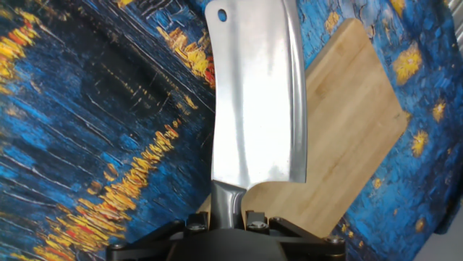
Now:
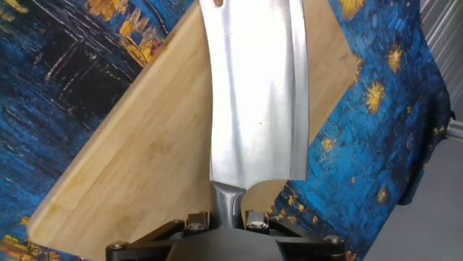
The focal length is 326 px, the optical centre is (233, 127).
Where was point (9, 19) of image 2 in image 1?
[188, 113]
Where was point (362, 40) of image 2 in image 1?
[412, 98]
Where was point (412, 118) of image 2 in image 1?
[452, 158]
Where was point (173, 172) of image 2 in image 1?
[267, 207]
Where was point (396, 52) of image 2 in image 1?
[440, 105]
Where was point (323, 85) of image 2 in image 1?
[378, 138]
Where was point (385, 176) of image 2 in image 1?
[423, 208]
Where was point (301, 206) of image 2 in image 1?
[351, 233]
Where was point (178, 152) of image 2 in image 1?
[272, 193]
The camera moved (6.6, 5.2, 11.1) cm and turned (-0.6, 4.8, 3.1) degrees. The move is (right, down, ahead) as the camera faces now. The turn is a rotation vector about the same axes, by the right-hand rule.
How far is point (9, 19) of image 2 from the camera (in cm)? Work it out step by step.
Match in image 1: (188, 113)
Lens distortion: small
Corrected for the turn = (188, 113) rotated by (0.6, -4.8, -3.1) degrees = (159, 113)
Shift in x = 159 − 9 = 150 px
Pixels from centre = 159 − 233 = -74 px
Depth = (focal length × move right − pixels from centre × move ahead) ÷ shift = (326 × 6.6 − (-74) × 11.1) ÷ 150 = (2151.6 − (-821.4)) ÷ 150 = 2973 ÷ 150 = 19.8 cm
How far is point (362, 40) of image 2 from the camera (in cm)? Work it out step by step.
Match in image 1: (412, 98)
Lens distortion: small
Corrected for the turn = (412, 98) rotated by (0.6, -4.8, -3.1) degrees = (376, 87)
Shift in y = 87 − 40 = 47 px
Pixels from centre = 87 − 127 = -40 px
Depth = (focal length × move down − pixels from centre × move ahead) ÷ shift = (326 × 5.2 − (-40) × 11.1) ÷ 47 = (1695.2 − (-444)) ÷ 47 = 2139.2 ÷ 47 = 45.5 cm
